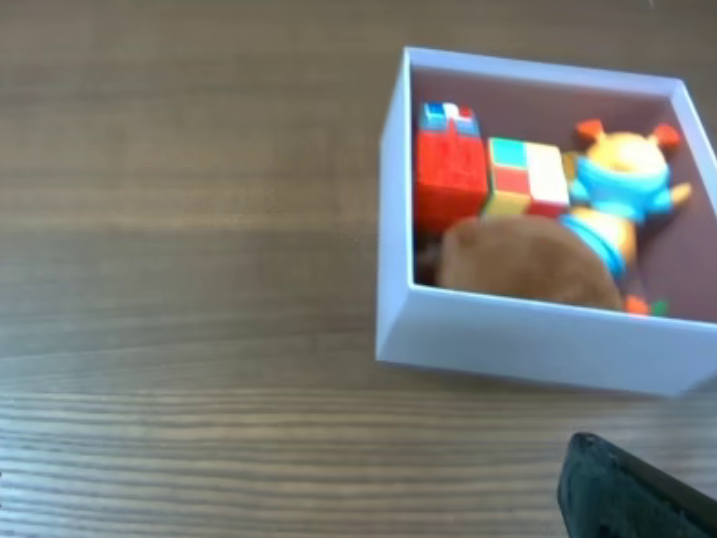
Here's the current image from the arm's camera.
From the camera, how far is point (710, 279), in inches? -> 14.7 in.
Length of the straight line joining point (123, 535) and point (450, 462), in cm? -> 18.5 cm.
